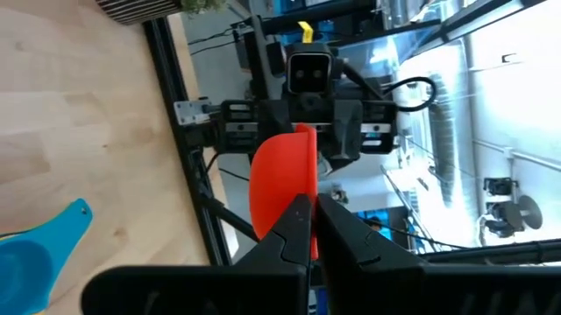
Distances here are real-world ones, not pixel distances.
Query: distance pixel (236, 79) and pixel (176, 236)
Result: Close to 3.15 m.
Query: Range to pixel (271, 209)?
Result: The depth is 0.11 m.
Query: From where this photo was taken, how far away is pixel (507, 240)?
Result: It's roughly 2.88 m from the lens.
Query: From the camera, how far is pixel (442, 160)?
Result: 3.99 m.
